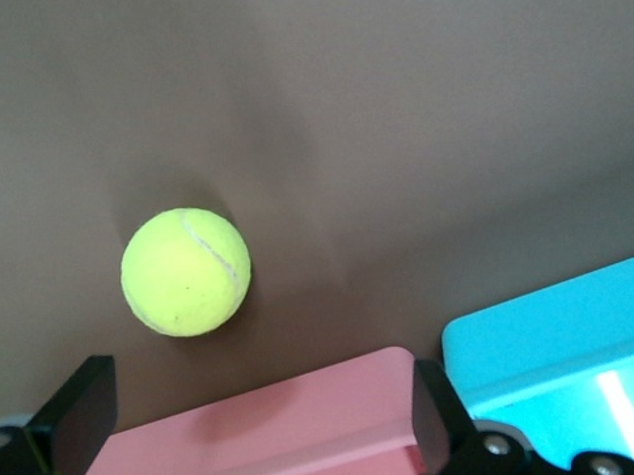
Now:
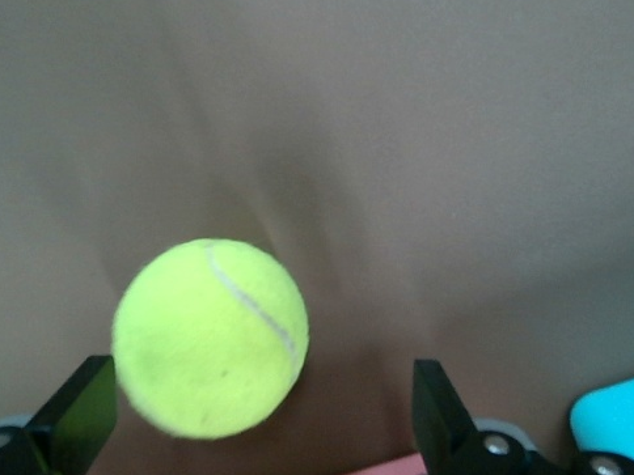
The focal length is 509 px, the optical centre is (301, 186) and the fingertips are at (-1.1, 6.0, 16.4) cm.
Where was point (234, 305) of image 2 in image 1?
[195, 247]
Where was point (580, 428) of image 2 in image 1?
[450, 343]
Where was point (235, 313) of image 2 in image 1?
[195, 252]
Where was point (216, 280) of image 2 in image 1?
[185, 232]
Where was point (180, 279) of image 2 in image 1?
[162, 234]
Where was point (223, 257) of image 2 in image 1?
[191, 218]
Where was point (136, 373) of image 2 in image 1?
[135, 291]
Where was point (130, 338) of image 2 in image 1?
[131, 270]
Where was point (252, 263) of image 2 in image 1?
[209, 222]
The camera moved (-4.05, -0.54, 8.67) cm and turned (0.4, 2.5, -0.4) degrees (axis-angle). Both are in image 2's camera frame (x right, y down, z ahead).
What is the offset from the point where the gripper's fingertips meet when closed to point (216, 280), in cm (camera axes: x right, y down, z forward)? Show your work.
Match in image 1: (185, 232)
Lens distortion: small
Corrected for the turn = (185, 232) rotated by (-0.4, -2.5, 0.4) degrees = (161, 235)
Shift in x = 161 − 216 = -55 px
Pixels from centre = 161 − 301 = -140 px
Depth = (focal length × move right − pixels from centre × move ahead) / shift = (509 × (-4.05) − (-140) × 8.67) / (-55) = (-2061.45 − (-1213.8)) / (-55) = -847.65 / (-55) = 15.4 cm
Right of the camera = (x − centre x) × depth / focal length = (216 − 301) × 15.4 / 509 = -2.6 cm
Down from the camera = (y − centre y) × depth / focal length = (280 − 186) × 15.4 / 509 = 2.8 cm
From the fingertips = (right, down, depth) − fingertips = (-2.6, 2.8, 15.4) − (-1.1, 6.0, 16.4) = (-1.5, -3.2, -1.0) cm
Would closing now pinch that exact spot? no
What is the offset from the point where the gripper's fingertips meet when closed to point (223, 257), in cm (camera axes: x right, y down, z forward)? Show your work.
Match in image 1: (191, 218)
Lens distortion: small
Corrected for the turn = (191, 218) rotated by (-0.4, -2.5, 0.4) degrees = (167, 221)
Shift in x = 167 − 223 = -56 px
Pixels from centre = 167 − 301 = -134 px
Depth = (focal length × move right − pixels from centre × move ahead) / shift = (509 × (-4.05) − (-134) × 8.67) / (-56) = (-2061.45 − (-1161.78)) / (-56) = -899.67 / (-56) = 16.1 cm
Right of the camera = (x − centre x) × depth / focal length = (223 − 301) × 16.1 / 509 = -2.5 cm
Down from the camera = (y − centre y) × depth / focal length = (257 − 186) × 16.1 / 509 = 2.2 cm
From the fingertips = (right, down, depth) − fingertips = (-2.5, 2.2, 16.1) − (-1.1, 6.0, 16.4) = (-1.4, -3.8, -0.3) cm
Would closing now pinch that exact spot? no
